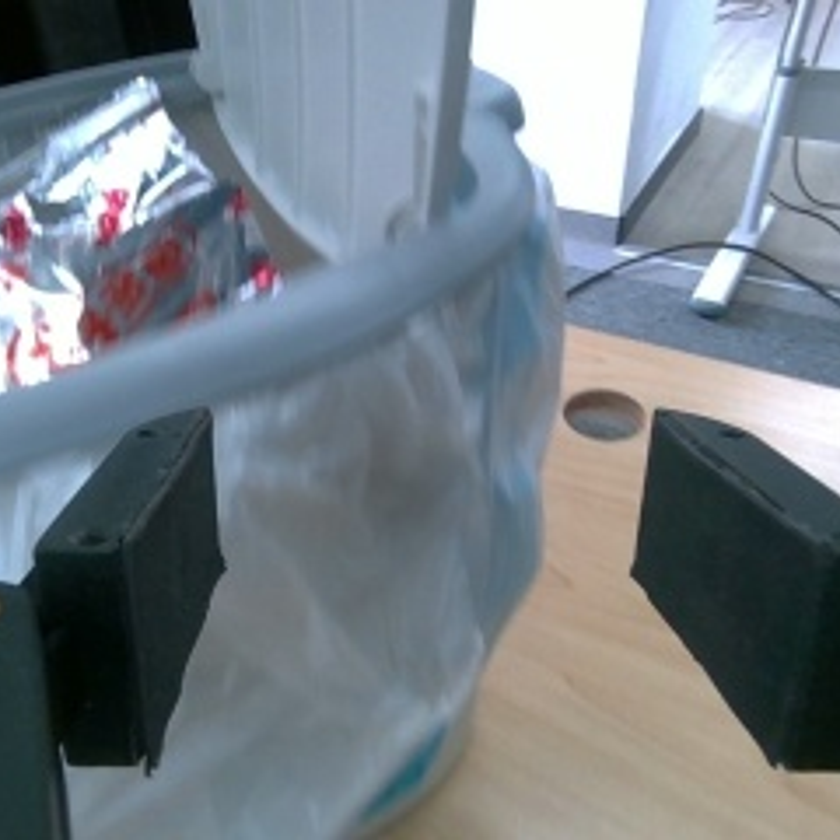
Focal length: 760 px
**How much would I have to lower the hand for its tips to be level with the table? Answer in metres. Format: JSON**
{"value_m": 0.240}

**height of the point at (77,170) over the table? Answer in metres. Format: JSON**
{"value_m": 0.230}

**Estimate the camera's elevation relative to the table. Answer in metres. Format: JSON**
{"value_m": 0.318}

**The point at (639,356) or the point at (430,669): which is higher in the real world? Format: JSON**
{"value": "point at (430,669)"}

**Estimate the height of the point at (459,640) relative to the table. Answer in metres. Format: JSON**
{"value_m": 0.153}

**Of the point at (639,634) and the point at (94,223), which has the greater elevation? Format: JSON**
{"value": "point at (94,223)"}

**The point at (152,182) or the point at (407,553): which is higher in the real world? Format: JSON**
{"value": "point at (152,182)"}

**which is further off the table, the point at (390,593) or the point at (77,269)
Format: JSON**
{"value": "point at (77,269)"}

